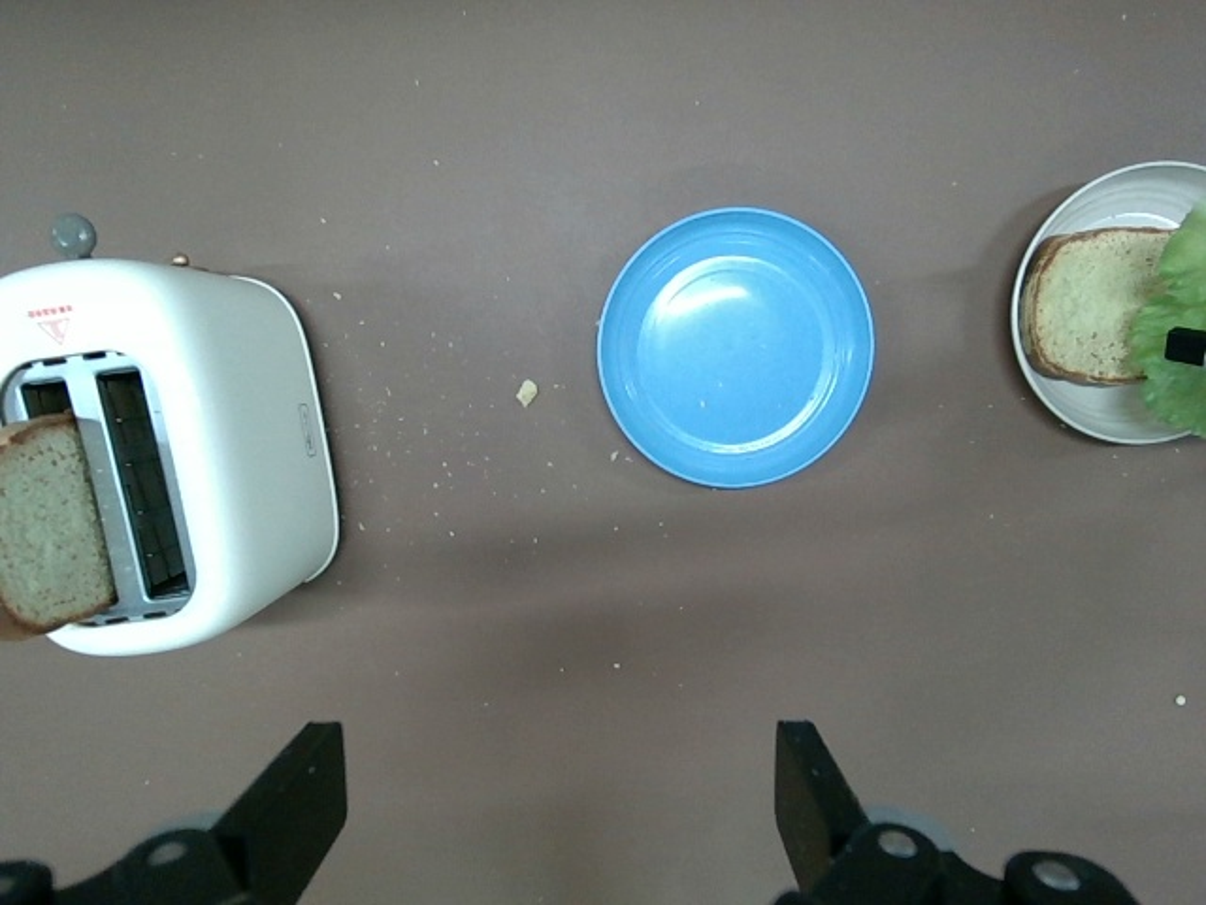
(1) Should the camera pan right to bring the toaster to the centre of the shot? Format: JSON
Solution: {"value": "no"}
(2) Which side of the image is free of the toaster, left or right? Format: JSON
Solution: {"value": "right"}
